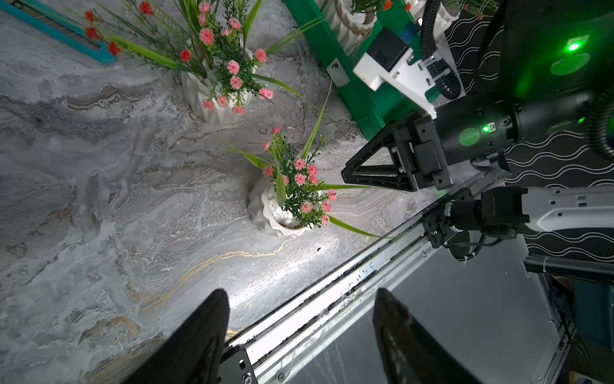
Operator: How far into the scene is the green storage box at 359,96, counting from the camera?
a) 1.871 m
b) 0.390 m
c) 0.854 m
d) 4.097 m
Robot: b) 0.390 m
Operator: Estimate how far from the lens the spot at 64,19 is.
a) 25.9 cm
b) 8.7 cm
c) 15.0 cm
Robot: a) 25.9 cm
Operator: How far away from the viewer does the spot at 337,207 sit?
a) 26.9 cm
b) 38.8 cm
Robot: b) 38.8 cm
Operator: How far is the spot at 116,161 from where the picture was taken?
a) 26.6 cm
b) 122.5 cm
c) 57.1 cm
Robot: a) 26.6 cm
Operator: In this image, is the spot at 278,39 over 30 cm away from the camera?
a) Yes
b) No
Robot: a) Yes
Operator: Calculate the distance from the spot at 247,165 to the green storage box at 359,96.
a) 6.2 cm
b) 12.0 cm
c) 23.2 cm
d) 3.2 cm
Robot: c) 23.2 cm
